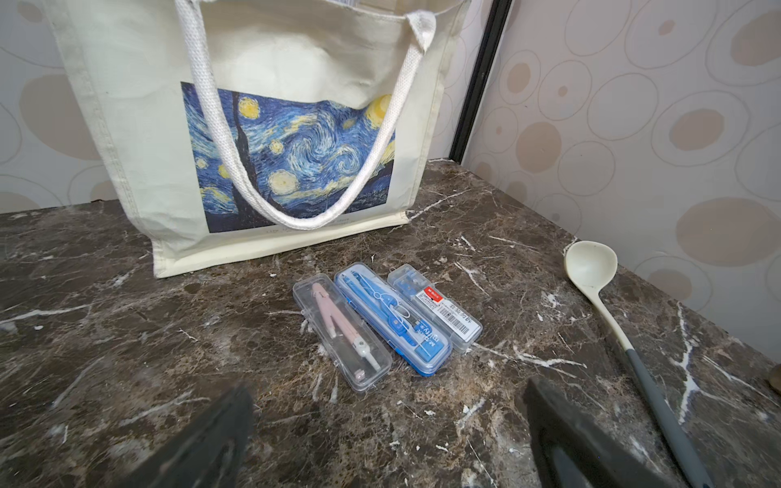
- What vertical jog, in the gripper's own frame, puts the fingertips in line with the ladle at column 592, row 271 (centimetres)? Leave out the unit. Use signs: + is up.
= -13.5
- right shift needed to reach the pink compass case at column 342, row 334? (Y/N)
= N
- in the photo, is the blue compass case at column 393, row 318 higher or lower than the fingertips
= higher
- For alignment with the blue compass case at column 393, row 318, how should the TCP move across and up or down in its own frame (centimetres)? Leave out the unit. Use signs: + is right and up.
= (0.7, -12.1)
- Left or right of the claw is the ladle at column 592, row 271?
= right
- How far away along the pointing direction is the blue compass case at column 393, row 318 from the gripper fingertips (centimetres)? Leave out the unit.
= 17.5
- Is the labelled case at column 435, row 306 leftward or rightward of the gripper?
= right
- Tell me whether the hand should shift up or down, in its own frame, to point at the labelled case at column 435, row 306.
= down
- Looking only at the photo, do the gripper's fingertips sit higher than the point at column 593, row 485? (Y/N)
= Y
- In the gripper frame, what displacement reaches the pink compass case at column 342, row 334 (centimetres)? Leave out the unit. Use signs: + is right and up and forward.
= (-4.6, -11.7, 14.9)
